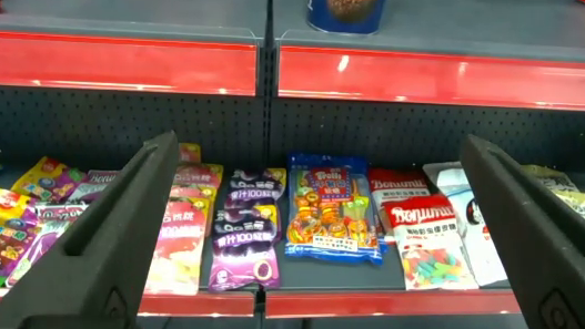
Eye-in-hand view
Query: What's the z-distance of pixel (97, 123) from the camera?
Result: The z-distance from the camera to pixel (97, 123) is 68.4 centimeters.
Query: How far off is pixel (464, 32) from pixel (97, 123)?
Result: Pixel (464, 32) lies at a distance from pixel (97, 123) of about 64.1 centimeters.
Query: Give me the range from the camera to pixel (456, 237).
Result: In this image, the depth of pixel (456, 237) is roughly 62.5 centimeters.
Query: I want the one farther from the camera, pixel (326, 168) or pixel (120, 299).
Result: Measured from the camera, the farther of pixel (326, 168) and pixel (120, 299) is pixel (326, 168).
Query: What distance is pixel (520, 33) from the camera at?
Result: The estimated depth of pixel (520, 33) from the camera is 32.5 centimeters.
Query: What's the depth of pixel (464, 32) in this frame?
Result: From the lens, pixel (464, 32) is about 31.4 centimeters away.
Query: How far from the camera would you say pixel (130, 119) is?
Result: Judging by eye, pixel (130, 119) is 67.8 centimeters from the camera.
